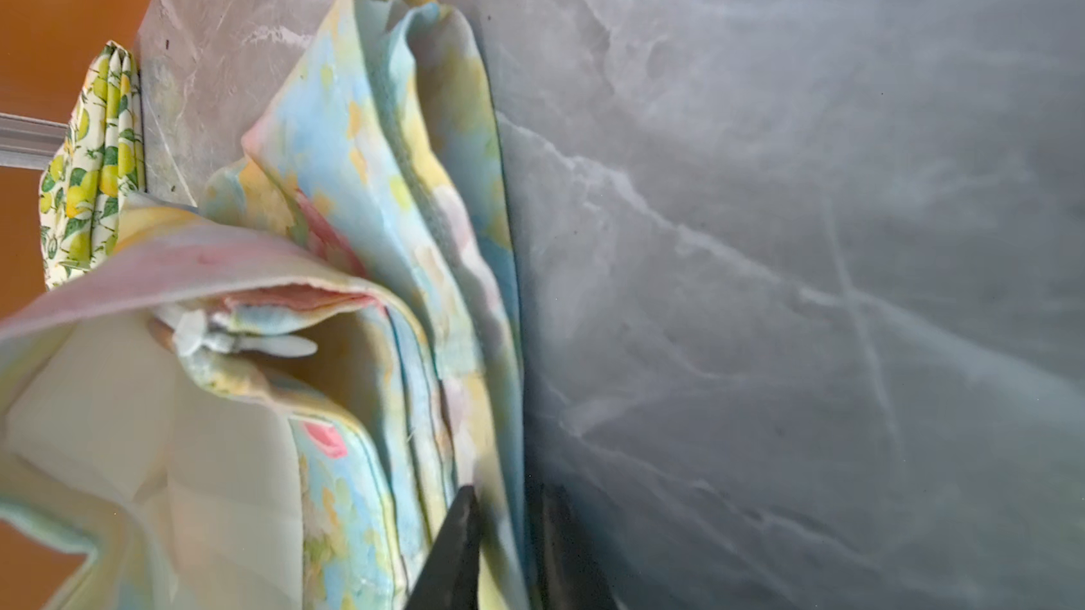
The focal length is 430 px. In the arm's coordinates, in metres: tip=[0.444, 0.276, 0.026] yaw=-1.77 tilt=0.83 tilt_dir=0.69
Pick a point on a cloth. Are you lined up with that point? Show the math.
Cloth: pixel (89, 179)
Going straight down, the gripper lands at: (505, 506)
Offset right in the image ~ -0.379 m
Offset up in the image ~ 0.111 m
Image right, in the arm's axes = (cos(yaw), sin(yaw)) = (cos(-1.77), sin(-1.77)) = (-0.198, -0.980)
Image up, in the arm's axes = (-sin(yaw), cos(yaw)) = (0.980, -0.198)
Move = offset right * image right + offset up * image up = -0.379 * (-0.198, -0.980) + 0.111 * (0.980, -0.198) = (0.184, 0.349) m
New position = tip + move = (0.444, 0.276) + (0.184, 0.349) = (0.628, 0.625) m
Distance to move = sqrt(0.184**2 + 0.349**2) = 0.395 m
Lined up (within 0.02 m)? 0.395 >= 0.02, so no
